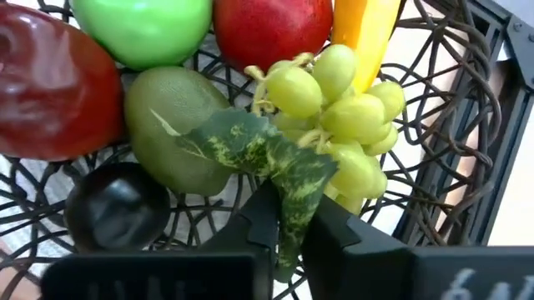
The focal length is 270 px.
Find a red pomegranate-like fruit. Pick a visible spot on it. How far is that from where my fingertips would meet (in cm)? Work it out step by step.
Where the fingertips would meet: at (292, 193), depth ≈ 10.9 cm
Red pomegranate-like fruit: at (268, 29), depth ≈ 15.7 cm
Ahead = object depth − fingertip depth = 15.7 − 10.9 = 4.8 cm
Right of the fingertips ≈ -0.9 cm
Down from the fingertips ≈ -8.7 cm
Straight-line distance = √(ahead² + right² + down²) = √(4.8² + (-0.9)² + (-8.7)²) = 10.0 cm
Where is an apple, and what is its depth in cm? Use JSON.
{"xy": [151, 32], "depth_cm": 14.9}
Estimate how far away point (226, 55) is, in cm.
17.7
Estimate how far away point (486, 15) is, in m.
0.262
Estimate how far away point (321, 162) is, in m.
0.082
